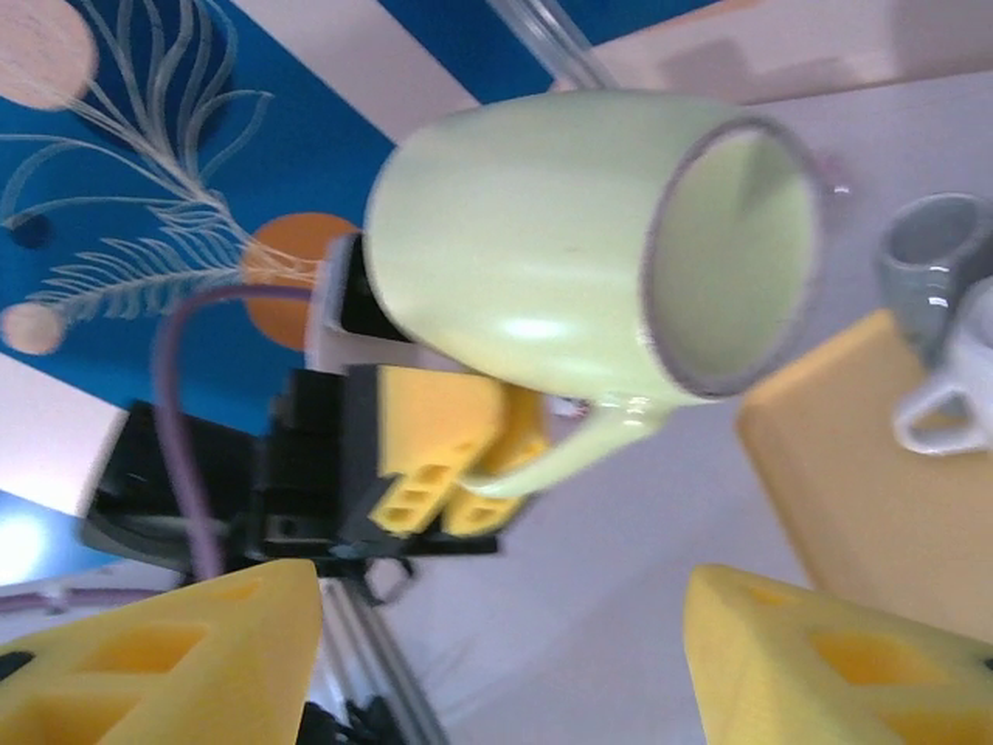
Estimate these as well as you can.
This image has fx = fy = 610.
[request] False or true: from the camera, it is false that the pale green mug seen at [605, 247] is left of the white mug seen at [964, 376]?
[A] false
[B] true
[reply] [A] false
[request] Sweeping a vertical line from the image's left edge toward its right, would it reach the white mug seen at [964, 376] before the pale green mug seen at [605, 247]?
[A] yes
[B] no
[reply] [B] no
[request] If you rotated this photo by 180 degrees, would the white mug seen at [964, 376] be the higher of the two, compared with the pale green mug seen at [605, 247]?
[A] no
[B] yes
[reply] [B] yes
[request] If a loop walks image rows from top to bottom, which of the white mug seen at [964, 376] or the pale green mug seen at [605, 247] does it hit last?
[A] the pale green mug
[B] the white mug
[reply] [B] the white mug
[request] Is the sign of range_to(the white mug seen at [964, 376]) minus range_to(the pale green mug seen at [605, 247]) positive or negative?
[A] positive
[B] negative
[reply] [A] positive
